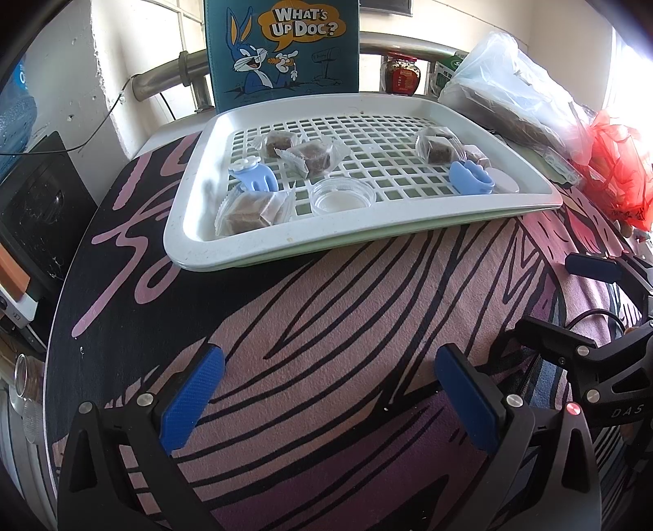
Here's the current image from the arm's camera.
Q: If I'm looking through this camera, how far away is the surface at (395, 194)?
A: 16.6 centimetres from the camera.
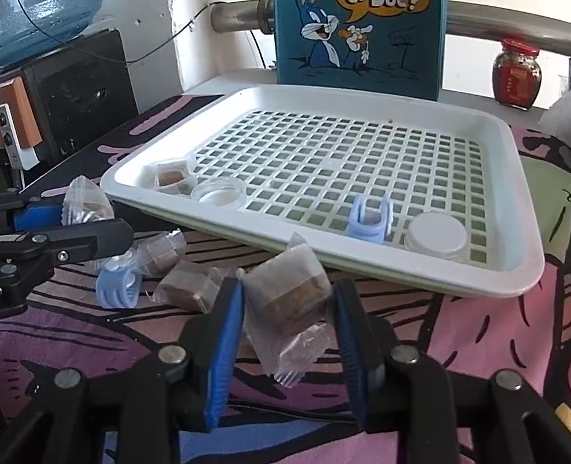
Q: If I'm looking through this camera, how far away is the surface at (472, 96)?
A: 46.9 centimetres from the camera.
